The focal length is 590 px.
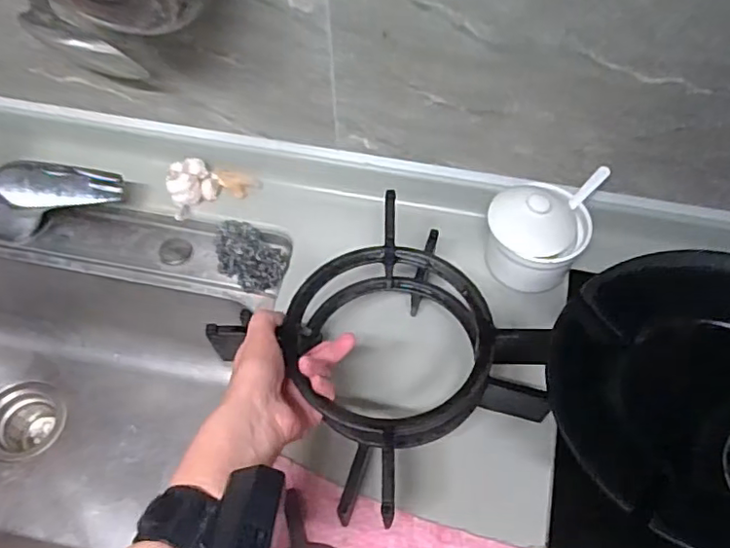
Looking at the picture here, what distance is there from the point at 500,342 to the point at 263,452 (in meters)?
0.204

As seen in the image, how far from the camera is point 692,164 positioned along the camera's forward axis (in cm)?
56.6

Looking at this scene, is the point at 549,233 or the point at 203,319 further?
the point at 203,319

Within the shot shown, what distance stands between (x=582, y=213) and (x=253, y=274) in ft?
1.109

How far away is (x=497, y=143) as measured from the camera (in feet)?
1.971

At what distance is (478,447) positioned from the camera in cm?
51.7

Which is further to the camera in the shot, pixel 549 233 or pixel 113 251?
pixel 113 251

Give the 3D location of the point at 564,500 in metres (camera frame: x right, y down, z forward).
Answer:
(0.172, 0.197, 0.474)

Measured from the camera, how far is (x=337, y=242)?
73.0 centimetres

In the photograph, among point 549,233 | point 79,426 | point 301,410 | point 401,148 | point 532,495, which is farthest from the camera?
point 79,426

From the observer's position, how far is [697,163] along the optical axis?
0.563m

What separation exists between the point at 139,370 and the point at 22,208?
0.229 metres

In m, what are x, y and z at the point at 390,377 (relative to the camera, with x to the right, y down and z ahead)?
(0.026, 0.103, 0.558)

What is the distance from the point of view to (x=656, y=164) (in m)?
0.575

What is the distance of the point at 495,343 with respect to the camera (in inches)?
18.12

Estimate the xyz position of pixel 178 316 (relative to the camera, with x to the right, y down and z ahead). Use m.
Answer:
(-0.234, 0.061, 0.755)

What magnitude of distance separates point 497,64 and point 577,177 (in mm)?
143

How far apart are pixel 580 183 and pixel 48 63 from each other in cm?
54.8

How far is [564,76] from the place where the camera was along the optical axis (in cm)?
52.9

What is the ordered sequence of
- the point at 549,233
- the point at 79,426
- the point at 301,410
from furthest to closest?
the point at 79,426
the point at 549,233
the point at 301,410

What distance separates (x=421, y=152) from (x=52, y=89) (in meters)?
0.399

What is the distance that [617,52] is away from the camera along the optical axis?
0.502 meters

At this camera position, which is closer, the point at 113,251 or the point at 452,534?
the point at 452,534
